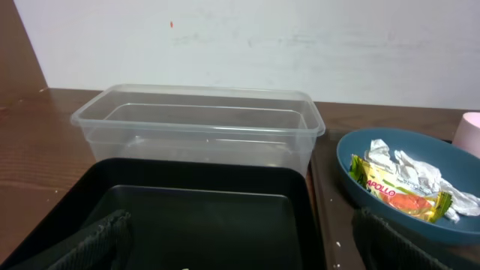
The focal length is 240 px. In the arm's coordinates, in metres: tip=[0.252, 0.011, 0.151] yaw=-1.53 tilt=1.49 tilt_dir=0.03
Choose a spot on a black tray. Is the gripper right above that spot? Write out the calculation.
Black tray: pixel (222, 217)
Going straight down, the gripper lands: below the picture
Offset right in the picture ~ -0.014 m
Offset up in the picture ~ 0.139 m
Picture right, in the arm's axes = (cos(yaw), sin(yaw)) = (cos(-1.53), sin(-1.53)) = (0.041, -0.999)
Picture up, in the arm's axes = (-sin(yaw), cos(yaw)) = (0.999, 0.041)
Move = offset right * picture right + offset up * picture up = -0.014 * (0.041, -0.999) + 0.139 * (0.999, 0.041) = (0.138, 0.020) m
New position = tip + move = (0.252, 0.011) + (0.138, 0.020) = (0.390, 0.031) m
Length of the move = sqrt(0.138**2 + 0.020**2) = 0.139 m
Lined up (within 0.02 m)? 0.139 >= 0.02, so no
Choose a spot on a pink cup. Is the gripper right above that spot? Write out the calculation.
Pink cup: pixel (467, 135)
Going straight down, the gripper lands: below the picture
Offset right in the picture ~ 0.330 m
Offset up in the picture ~ 0.234 m
Picture right, in the arm's axes = (cos(yaw), sin(yaw)) = (cos(-1.53), sin(-1.53)) = (0.041, -0.999)
Picture up, in the arm's axes = (-sin(yaw), cos(yaw)) = (0.999, 0.041)
Move = offset right * picture right + offset up * picture up = 0.330 * (0.041, -0.999) + 0.234 * (0.999, 0.041) = (0.247, -0.320) m
New position = tip + move = (0.252, 0.011) + (0.247, -0.320) = (0.499, -0.309) m
Length of the move = sqrt(0.247**2 + (-0.320)**2) = 0.404 m
Lined up (within 0.02 m)? 0.404 >= 0.02, so no
